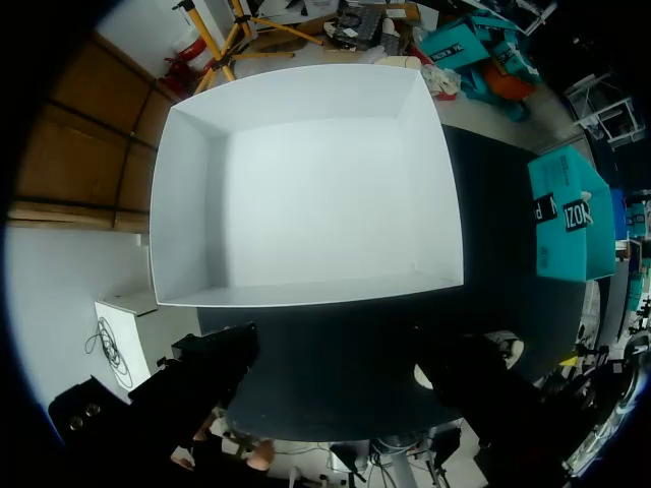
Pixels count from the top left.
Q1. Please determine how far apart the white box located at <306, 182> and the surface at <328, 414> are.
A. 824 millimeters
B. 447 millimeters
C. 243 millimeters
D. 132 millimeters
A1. B

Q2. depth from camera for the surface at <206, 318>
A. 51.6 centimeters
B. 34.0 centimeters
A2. B

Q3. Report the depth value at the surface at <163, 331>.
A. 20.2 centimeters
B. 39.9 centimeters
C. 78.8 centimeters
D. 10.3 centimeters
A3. C

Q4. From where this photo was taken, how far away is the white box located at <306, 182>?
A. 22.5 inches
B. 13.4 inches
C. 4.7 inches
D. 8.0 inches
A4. B

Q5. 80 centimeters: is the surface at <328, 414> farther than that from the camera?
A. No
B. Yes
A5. A

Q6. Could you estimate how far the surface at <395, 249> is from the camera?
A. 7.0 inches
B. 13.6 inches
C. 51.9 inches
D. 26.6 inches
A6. B

